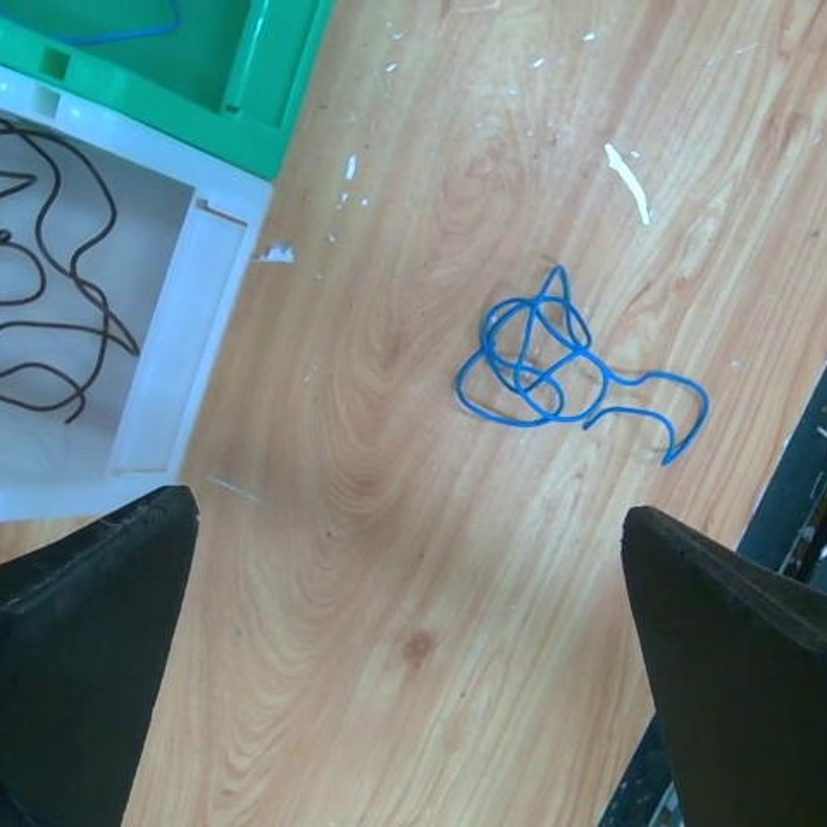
How far is the white bin seen at (x=166, y=345) beyond where the jaws currently end, along the gripper axis? Give it in centimetres. No need to be exact. Say it as you would aloud. Nine centimetres
For alignment with the white bin seen at (x=166, y=345), what lateral step should the arm take? Give it in centimetres. No need to be exact. Say it as you would aloud. Left by eight centimetres
